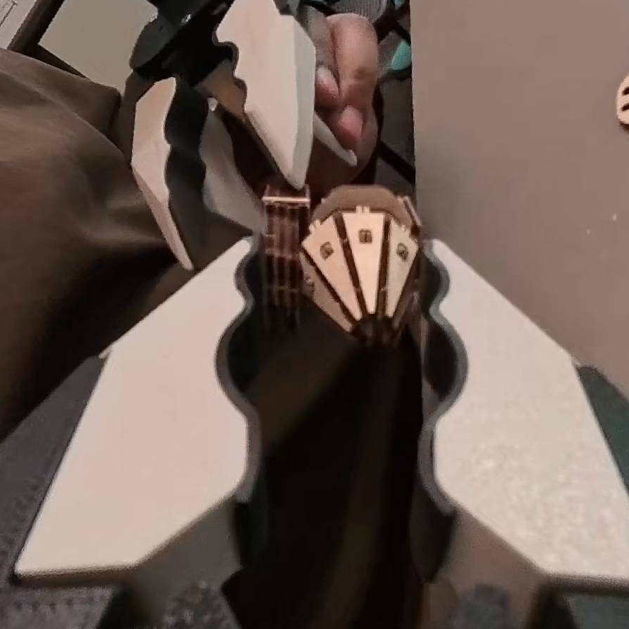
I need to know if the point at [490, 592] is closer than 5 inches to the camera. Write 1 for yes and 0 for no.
1
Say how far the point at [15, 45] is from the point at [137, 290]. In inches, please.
24.1 inches
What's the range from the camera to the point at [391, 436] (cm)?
23.8 centimeters
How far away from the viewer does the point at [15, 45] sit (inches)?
28.4 inches
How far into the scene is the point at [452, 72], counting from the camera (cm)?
27.9 centimeters
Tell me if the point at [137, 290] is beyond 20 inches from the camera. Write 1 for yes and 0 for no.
0
